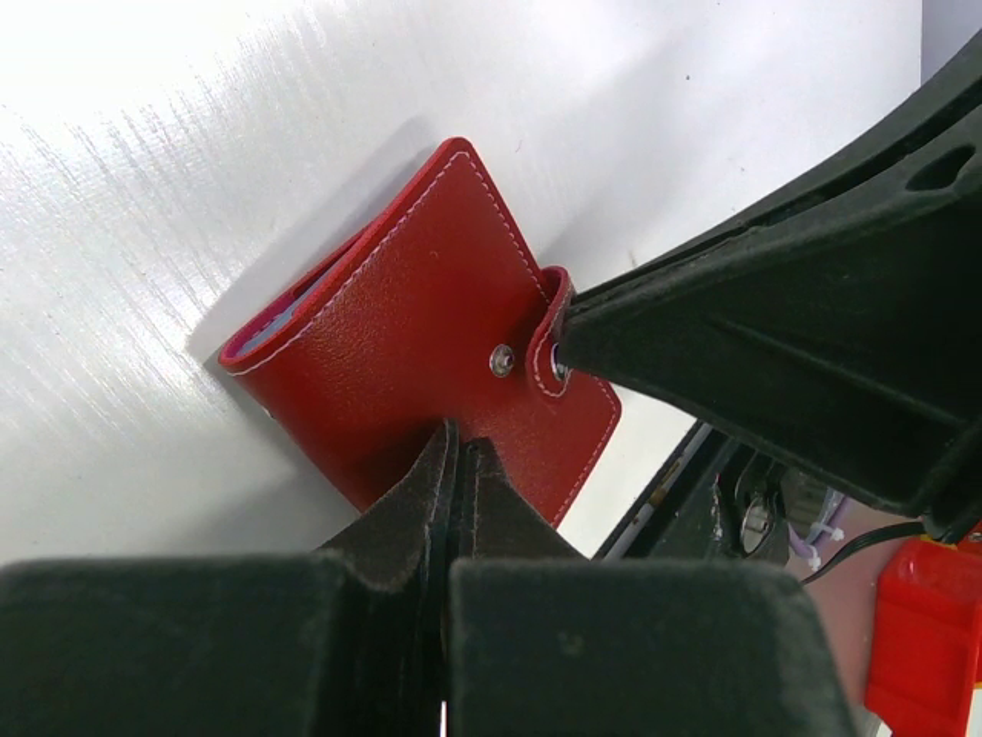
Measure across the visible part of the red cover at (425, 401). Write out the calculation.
True size ~ 7.8 cm
Edges: (335, 484), (565, 274)
Apparent size = sqrt((565 - 335)**2 + (484 - 274)**2) = 311 px
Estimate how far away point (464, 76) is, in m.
0.152
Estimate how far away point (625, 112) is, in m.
0.200
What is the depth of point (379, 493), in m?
0.138
